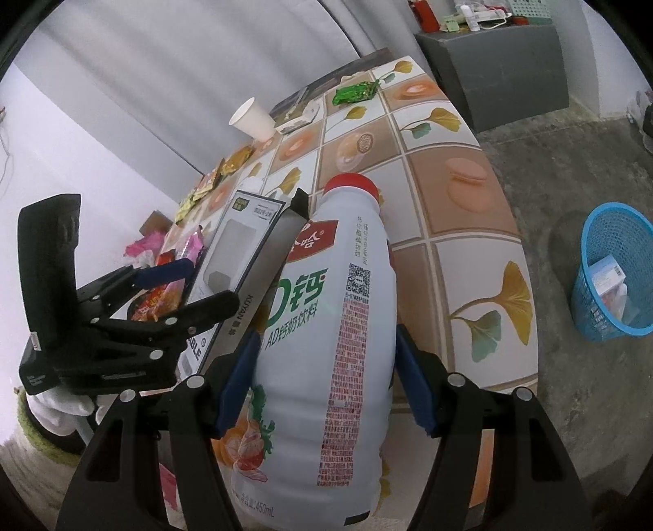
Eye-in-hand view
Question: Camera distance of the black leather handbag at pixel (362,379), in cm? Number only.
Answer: no black leather handbag in view

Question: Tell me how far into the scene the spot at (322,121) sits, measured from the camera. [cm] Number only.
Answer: 35.6

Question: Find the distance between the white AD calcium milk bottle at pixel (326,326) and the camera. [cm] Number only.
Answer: 9.3

